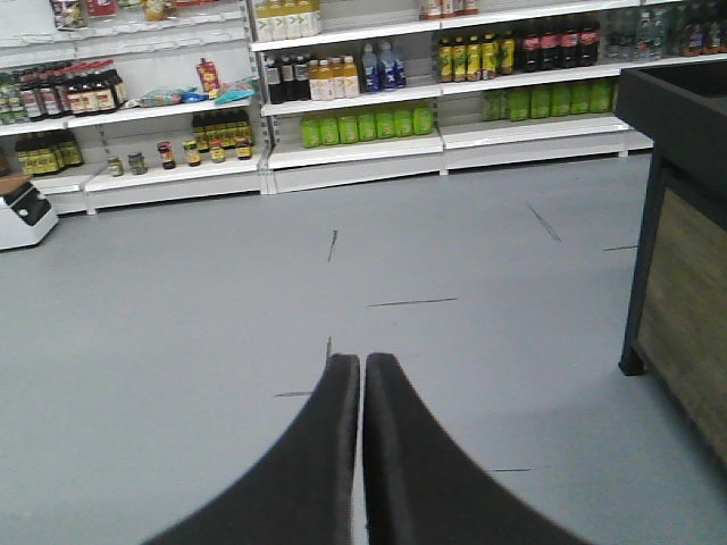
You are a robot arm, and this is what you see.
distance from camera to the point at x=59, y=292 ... 224 centimeters
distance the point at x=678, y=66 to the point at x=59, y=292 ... 219 centimeters
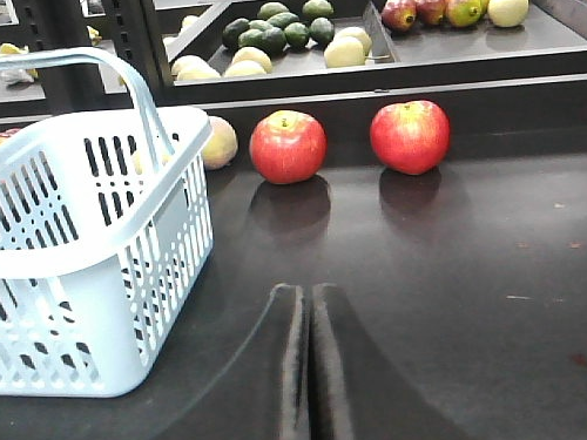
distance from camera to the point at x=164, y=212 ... 49 centimeters
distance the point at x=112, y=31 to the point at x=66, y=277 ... 55 centimeters
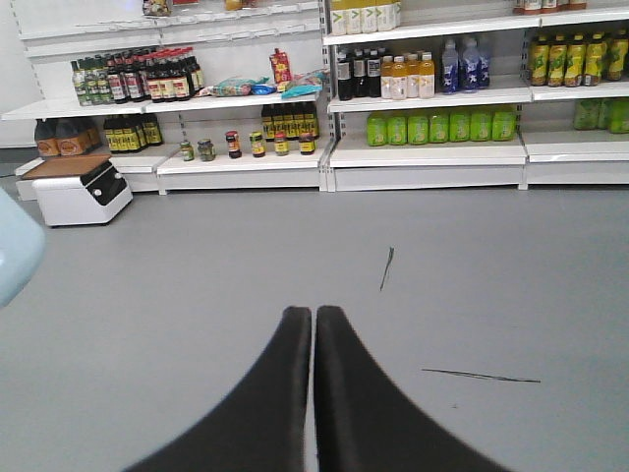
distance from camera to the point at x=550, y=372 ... 135 centimeters
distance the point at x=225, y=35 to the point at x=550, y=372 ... 224 centimeters
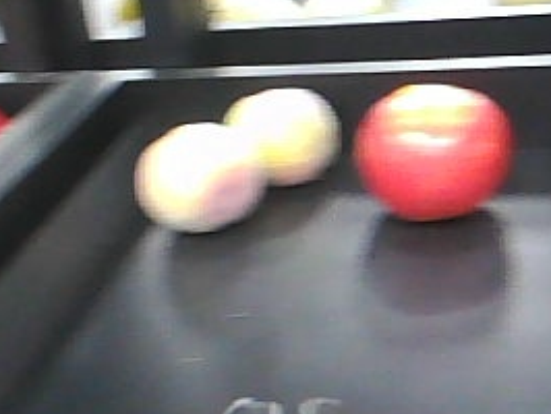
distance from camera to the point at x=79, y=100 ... 83 centimeters
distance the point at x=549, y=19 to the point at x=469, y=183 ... 25 centimeters
